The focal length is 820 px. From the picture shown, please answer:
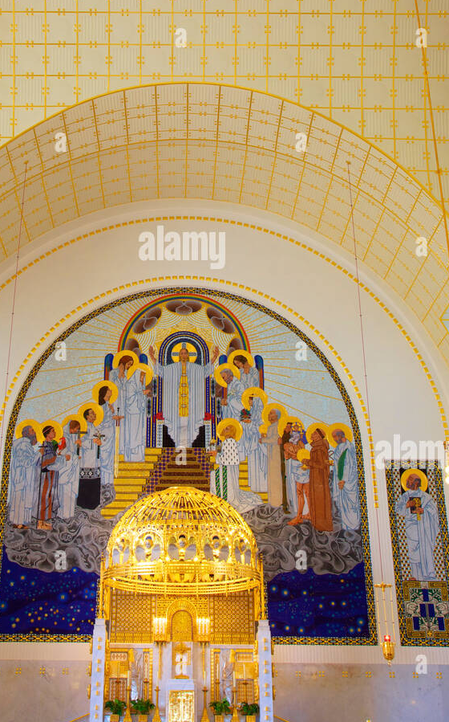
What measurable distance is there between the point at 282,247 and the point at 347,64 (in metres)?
4.18

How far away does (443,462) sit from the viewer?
1367 centimetres

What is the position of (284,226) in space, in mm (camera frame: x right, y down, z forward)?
(1091, -2462, 14866)

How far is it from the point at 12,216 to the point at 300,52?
5488 millimetres

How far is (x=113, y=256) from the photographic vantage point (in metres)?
14.6

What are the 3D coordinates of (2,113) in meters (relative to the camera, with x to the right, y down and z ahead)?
(-3.12, -3.46, 11.10)

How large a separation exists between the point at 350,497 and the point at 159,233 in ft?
18.7

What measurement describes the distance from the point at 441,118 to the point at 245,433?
231 inches

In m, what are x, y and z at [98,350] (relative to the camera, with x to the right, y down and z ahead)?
(-2.19, -0.18, 14.14)

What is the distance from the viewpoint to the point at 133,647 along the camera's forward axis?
40.7 ft

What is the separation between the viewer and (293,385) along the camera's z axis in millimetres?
14108

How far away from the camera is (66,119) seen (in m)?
11.6

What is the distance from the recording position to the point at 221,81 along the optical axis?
11207 millimetres

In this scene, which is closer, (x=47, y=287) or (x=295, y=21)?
(x=295, y=21)

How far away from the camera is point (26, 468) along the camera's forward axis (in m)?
13.4

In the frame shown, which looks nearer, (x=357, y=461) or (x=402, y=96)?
(x=402, y=96)

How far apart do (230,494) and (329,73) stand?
6.69m

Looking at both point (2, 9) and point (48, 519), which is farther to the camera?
point (48, 519)

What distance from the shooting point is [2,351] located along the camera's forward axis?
13912 millimetres

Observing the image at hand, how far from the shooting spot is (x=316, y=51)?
11191mm

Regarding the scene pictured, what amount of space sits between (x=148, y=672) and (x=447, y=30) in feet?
32.8
